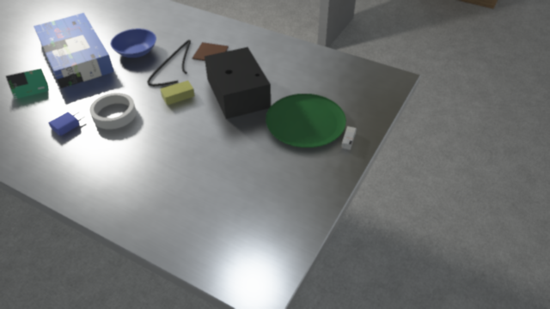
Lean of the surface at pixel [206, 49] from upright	90°
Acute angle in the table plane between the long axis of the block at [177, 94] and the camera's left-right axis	28°
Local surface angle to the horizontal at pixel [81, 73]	90°
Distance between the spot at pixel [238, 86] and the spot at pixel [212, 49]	10 in
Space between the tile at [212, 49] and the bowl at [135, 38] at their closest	4 in
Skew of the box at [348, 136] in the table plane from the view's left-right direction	72°
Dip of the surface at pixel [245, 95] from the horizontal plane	89°
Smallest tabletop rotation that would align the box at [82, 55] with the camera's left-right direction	60°
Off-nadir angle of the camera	44°
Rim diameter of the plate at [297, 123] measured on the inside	7 in
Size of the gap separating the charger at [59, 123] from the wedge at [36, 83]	5 in
